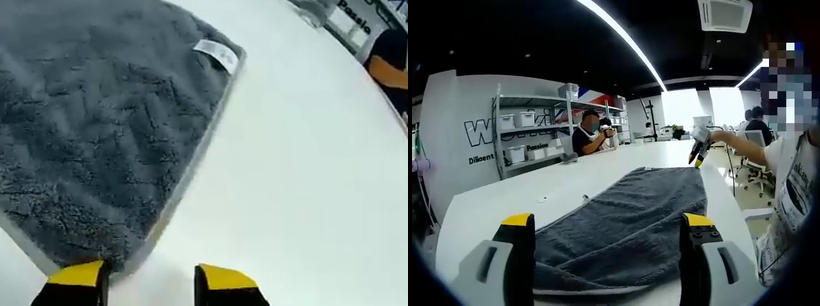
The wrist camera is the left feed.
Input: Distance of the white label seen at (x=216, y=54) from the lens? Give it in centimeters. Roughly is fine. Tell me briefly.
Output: Maybe 24cm.
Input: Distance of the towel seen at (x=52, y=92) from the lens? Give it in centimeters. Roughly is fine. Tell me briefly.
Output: Maybe 14cm.
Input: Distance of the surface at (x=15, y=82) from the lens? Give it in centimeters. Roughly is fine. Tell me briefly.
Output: Maybe 13cm.
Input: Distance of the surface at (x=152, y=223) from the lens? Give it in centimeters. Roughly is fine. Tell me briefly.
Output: Maybe 13cm.
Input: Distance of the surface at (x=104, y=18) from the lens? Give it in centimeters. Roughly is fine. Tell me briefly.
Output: Maybe 22cm.
